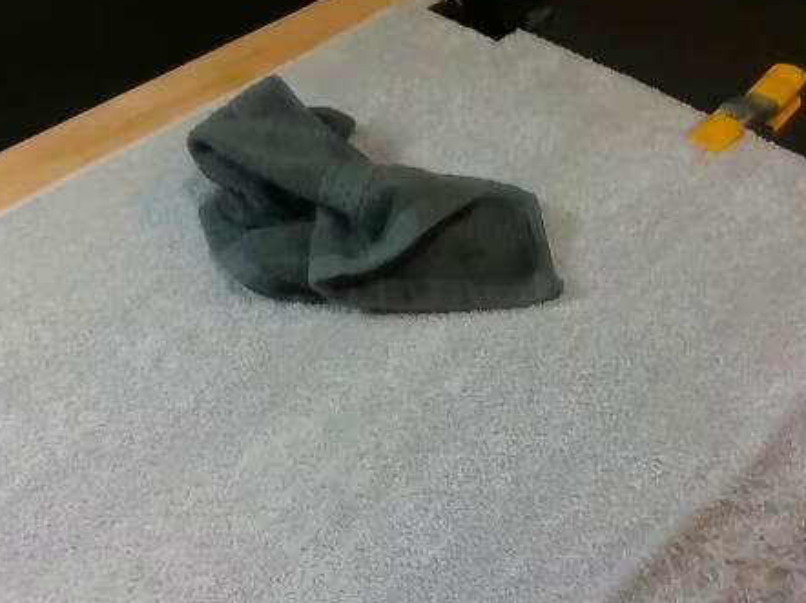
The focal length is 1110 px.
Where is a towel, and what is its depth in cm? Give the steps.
Location: (314, 224)
Edges: (190, 149), (528, 304)
Apparent size = sqrt((528 - 190)^2 + (304 - 149)^2) = 372 px
Physical size ≈ 19.4 cm
Distance from the camera = focal length * physical size / apparent size = 1110 * 19.4 / 372 = 57.9 cm
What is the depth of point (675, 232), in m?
0.599
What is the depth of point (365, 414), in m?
0.495
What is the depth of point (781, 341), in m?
0.547
